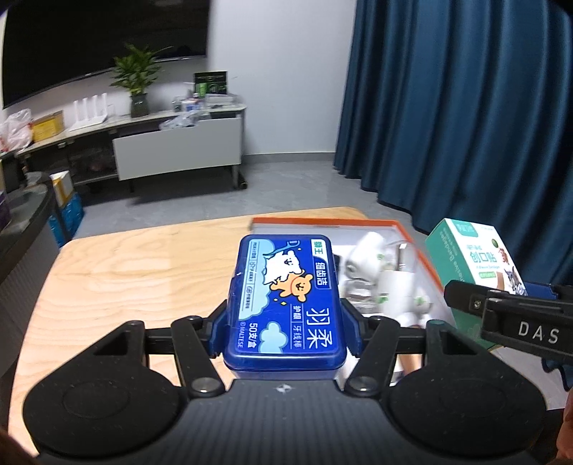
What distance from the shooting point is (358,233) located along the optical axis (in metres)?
0.373

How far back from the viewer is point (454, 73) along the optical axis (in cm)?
75.9

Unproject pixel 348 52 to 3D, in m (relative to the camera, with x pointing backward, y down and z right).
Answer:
(-1.307, -1.189, 0.390)

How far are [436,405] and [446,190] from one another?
117.9 cm

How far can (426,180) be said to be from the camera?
42.73 inches

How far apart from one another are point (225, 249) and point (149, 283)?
0.370 feet

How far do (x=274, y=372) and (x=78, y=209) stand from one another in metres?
1.302

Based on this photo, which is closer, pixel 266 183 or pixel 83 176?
pixel 83 176

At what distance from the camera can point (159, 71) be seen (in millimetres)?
1088

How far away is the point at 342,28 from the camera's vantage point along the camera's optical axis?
1.191m

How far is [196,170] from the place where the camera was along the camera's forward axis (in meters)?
1.482

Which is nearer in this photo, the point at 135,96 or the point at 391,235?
the point at 391,235

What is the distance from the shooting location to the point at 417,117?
1.035m

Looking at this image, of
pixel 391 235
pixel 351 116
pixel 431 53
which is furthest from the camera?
pixel 351 116

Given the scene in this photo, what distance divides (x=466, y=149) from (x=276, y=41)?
44.72 inches

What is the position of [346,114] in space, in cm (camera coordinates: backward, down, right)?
(-144.0, -78.1, 36.5)

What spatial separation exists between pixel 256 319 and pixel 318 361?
0.114 feet

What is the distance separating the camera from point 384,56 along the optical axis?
104.4cm

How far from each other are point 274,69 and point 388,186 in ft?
3.008

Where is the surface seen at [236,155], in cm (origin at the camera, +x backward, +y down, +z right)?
(-113.0, -39.9, -21.7)

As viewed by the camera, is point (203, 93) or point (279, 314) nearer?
point (279, 314)

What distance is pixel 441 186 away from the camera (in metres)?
1.009

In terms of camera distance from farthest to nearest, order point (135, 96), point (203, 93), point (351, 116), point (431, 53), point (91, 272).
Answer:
point (351, 116), point (203, 93), point (135, 96), point (431, 53), point (91, 272)
